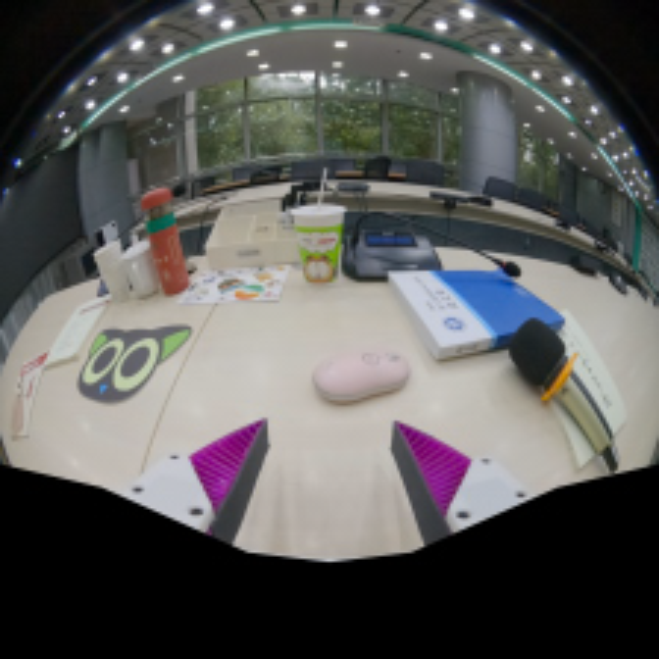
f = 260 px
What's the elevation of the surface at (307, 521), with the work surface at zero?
0.000 metres
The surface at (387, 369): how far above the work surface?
0.025 metres
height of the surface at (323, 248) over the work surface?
0.076 metres
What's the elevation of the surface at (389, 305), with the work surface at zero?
0.000 metres
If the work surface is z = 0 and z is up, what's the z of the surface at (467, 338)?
0.027 metres
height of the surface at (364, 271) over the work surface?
0.016 metres
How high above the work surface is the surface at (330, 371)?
0.029 metres
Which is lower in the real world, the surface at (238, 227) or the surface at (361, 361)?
the surface at (361, 361)
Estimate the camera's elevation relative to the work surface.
0.220 metres
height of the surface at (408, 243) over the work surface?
0.047 metres
